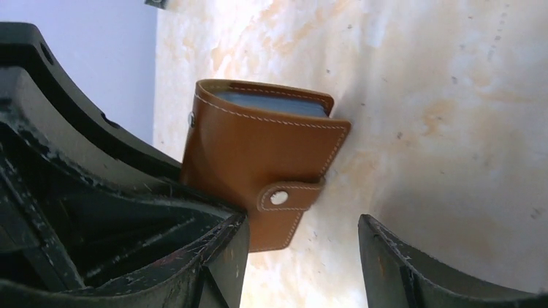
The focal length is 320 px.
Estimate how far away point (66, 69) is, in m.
0.541
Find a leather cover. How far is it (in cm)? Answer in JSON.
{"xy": [261, 153], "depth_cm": 15.1}
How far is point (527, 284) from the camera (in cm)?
10.1
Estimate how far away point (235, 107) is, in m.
0.130
